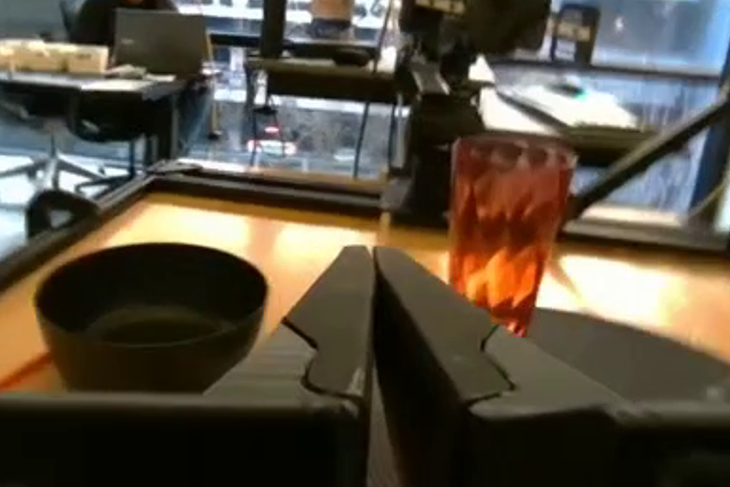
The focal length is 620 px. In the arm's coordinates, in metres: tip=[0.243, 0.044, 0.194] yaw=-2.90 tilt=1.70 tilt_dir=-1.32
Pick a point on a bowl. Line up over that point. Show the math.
Bowl: at (148, 306)
Where the gripper would land: below the picture
Error right in the picture ≈ -0.114 m
Error up in the picture ≈ 0.353 m
Picture right, in the arm's axes = (cos(yaw), sin(yaw)) = (cos(-2.90), sin(-2.90)) = (-0.971, -0.239)
Picture up, in the arm's axes = (-sin(yaw), cos(yaw)) = (0.239, -0.971)
Move = error right × picture right + error up × picture up = -0.114 × (-0.971, -0.239) + 0.353 × (0.239, -0.971) = (0.195, -0.316) m
Target = tip + move = (0.243, 0.044) + (0.195, -0.316) = (0.438, -0.272) m
Length of the move = √(0.195² + (-0.316)²) = 0.371 m
Lined up already (within 0.02 m)? 0.371 ≥ 0.02, so no
